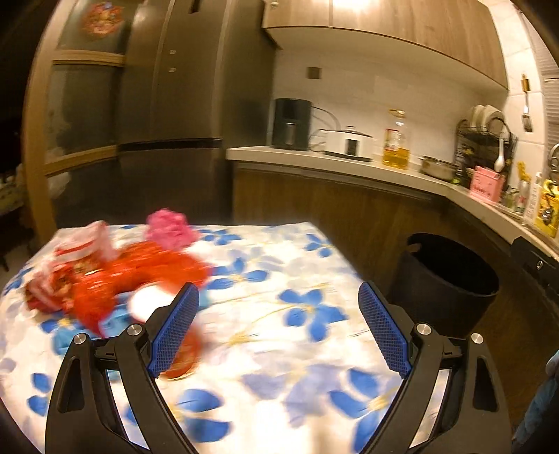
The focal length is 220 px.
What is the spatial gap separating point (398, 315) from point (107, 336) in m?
0.227

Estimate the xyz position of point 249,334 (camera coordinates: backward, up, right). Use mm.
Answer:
(-228, -124, -33)

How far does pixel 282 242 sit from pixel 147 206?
89.0cm

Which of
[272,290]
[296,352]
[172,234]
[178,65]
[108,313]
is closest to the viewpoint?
[108,313]

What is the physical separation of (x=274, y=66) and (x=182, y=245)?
1.385 m

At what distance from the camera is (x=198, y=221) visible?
94.5 centimetres

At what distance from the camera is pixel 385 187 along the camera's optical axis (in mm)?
796

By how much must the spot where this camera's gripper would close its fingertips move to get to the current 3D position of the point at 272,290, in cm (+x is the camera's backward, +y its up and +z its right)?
(-17.8, -5.7, -0.8)

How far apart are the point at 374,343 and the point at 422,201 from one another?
77.1 centimetres

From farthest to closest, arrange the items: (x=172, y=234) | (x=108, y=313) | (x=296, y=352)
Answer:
1. (x=172, y=234)
2. (x=296, y=352)
3. (x=108, y=313)

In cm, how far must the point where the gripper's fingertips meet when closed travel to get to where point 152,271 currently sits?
12.7

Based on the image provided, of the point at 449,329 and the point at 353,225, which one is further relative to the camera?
the point at 353,225

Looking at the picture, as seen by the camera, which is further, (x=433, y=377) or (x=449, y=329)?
(x=449, y=329)

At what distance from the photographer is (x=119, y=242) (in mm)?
374

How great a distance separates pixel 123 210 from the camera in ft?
3.568

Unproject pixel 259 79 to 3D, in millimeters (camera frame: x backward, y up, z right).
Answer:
(-1013, 850, -104)

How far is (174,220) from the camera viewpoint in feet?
1.199

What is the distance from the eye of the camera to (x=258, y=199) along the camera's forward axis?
0.969 meters

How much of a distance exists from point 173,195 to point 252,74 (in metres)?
0.753

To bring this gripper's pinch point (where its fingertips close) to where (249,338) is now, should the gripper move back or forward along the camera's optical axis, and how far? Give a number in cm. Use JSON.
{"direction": "forward", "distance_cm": 9.3}

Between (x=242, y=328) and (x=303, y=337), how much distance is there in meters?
0.074

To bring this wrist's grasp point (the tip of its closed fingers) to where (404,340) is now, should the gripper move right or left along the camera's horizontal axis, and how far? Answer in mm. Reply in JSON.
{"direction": "right", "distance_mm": 47}

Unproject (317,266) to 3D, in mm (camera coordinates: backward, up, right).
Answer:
(-404, -74, 76)

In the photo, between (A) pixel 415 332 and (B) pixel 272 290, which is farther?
(B) pixel 272 290

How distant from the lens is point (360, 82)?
1078mm

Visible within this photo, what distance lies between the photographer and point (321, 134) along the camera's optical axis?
3.906 ft

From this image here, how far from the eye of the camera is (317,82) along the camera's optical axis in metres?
1.153
